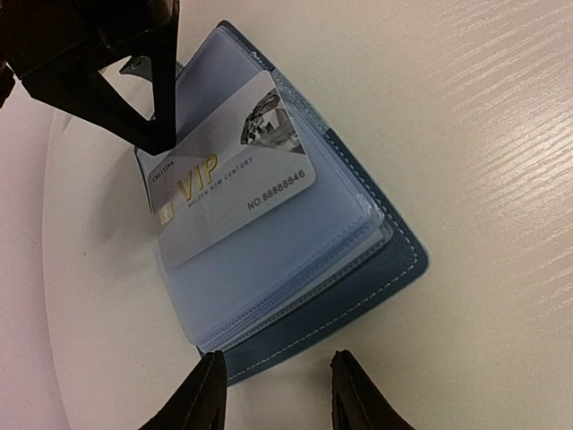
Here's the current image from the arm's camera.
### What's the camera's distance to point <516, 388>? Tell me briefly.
6.1 cm, roughly.

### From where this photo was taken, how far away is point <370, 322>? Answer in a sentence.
It's roughly 9.2 cm from the lens.

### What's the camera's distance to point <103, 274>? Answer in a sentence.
Its depth is about 20.6 cm.

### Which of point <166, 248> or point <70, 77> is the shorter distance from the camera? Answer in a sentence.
Point <70, 77> is closest.

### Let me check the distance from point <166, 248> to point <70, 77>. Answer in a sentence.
The distance is about 8.7 cm.

